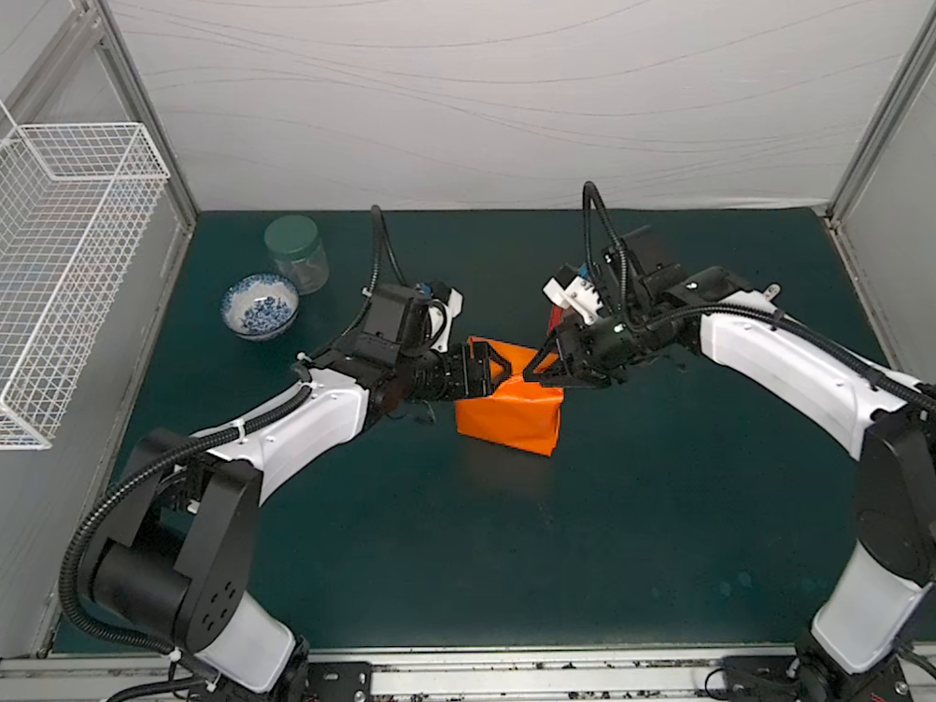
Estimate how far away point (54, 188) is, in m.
0.821
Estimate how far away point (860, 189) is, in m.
1.216
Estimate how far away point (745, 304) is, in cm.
62.6
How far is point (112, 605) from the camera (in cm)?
46.1
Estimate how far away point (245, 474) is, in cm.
46.7
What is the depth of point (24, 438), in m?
0.592
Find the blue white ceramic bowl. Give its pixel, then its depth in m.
(260, 306), 1.095 m
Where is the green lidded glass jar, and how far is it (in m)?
(294, 243), 1.056 m
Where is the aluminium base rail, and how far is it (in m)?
(21, 697), 0.764 m
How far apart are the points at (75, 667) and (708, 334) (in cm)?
79.9
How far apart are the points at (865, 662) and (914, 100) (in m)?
0.839
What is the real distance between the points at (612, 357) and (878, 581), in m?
0.312
